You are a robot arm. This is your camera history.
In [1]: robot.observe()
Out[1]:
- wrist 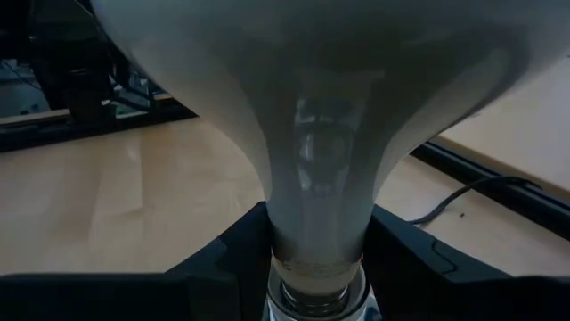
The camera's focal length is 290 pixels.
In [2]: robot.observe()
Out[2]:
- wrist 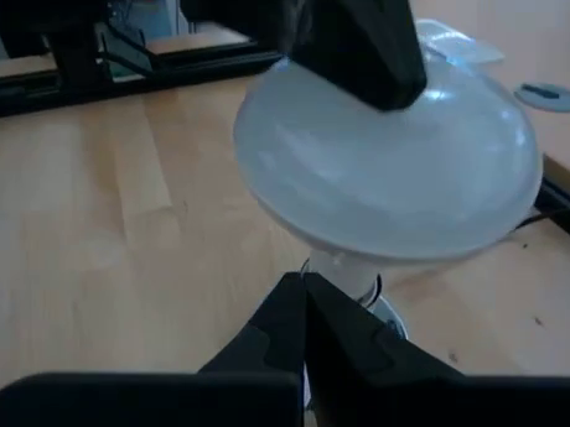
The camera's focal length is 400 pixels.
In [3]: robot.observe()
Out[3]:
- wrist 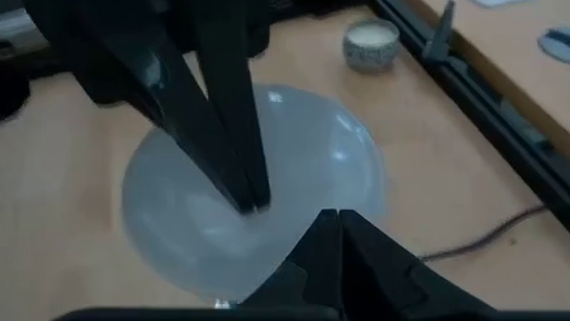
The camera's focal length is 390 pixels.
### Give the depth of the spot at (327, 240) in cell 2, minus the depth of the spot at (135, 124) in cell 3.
-30.2 cm

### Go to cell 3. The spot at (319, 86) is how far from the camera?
42.2 cm

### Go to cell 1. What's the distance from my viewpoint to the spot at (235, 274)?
5.9 cm

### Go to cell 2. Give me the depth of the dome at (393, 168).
11.1 cm

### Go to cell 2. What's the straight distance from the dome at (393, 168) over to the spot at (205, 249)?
22.5 cm

